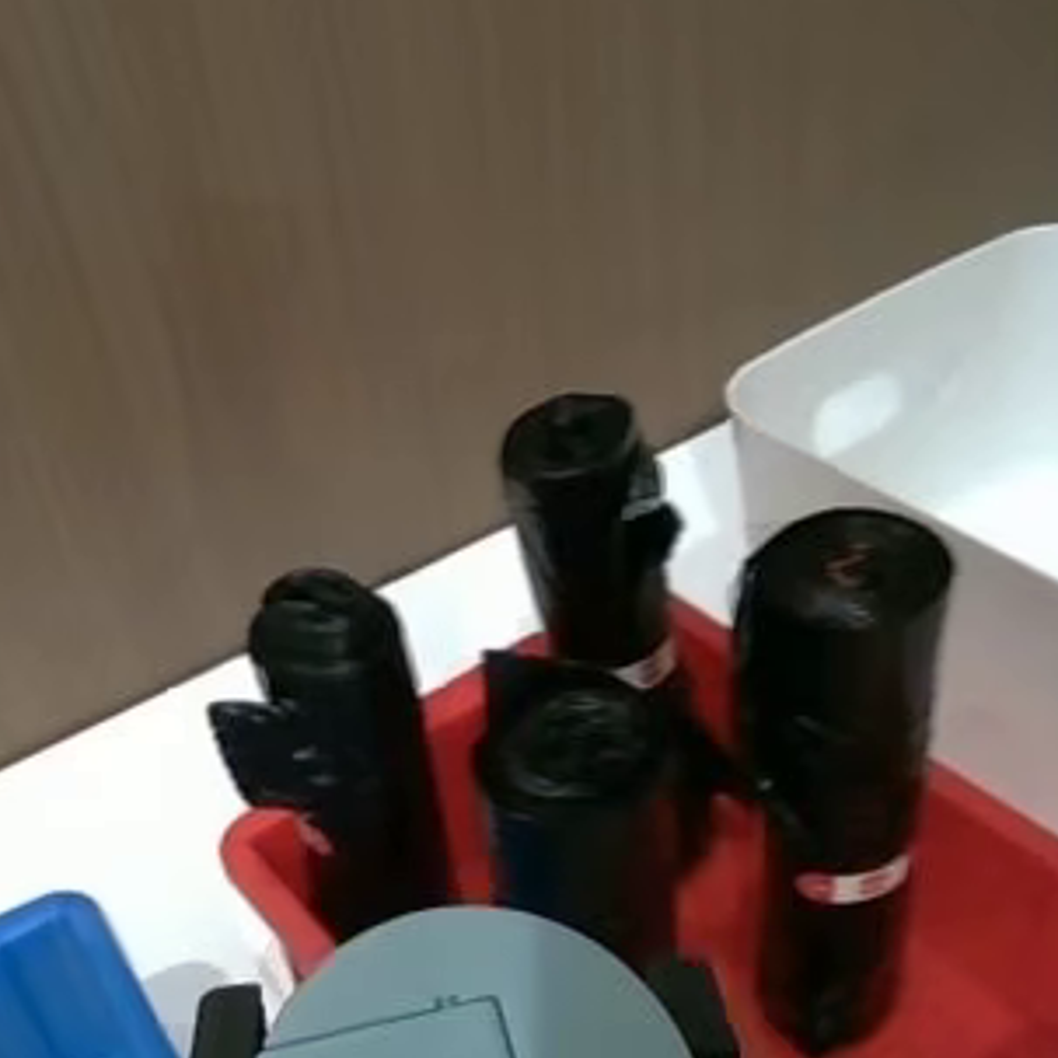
Operator: Is the tall black cylindrical plastic roll located at (846, 595) more than 0.02 m in width?
A. Yes B. No
Robot: A. Yes
Operator: Camera-to-tall black cylindrical plastic roll located at (846, 595) range?
A. 0.316 m B. 0.596 m
Robot: A. 0.316 m
